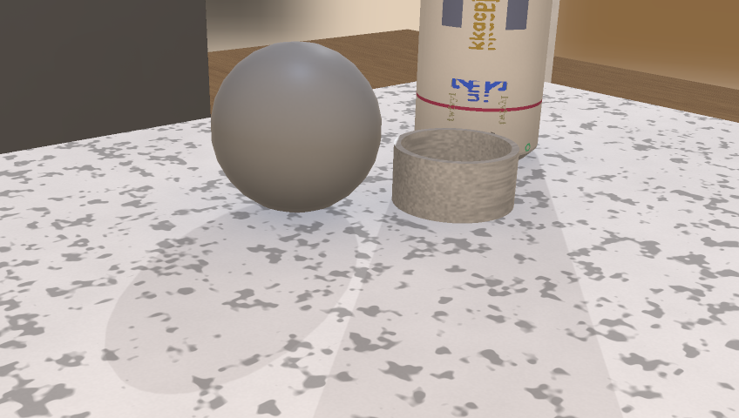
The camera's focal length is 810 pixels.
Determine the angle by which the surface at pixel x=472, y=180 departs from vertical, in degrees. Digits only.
0

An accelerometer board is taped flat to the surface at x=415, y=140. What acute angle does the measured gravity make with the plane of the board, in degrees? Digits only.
0

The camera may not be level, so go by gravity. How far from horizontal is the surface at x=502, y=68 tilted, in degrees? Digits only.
90

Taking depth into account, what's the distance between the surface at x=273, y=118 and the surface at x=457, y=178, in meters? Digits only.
0.064

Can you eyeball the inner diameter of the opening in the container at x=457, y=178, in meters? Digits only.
0.039

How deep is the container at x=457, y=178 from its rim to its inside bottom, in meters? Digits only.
0.016

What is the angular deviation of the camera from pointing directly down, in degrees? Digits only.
69

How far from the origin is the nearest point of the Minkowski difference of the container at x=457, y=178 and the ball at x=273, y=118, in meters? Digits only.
0.007

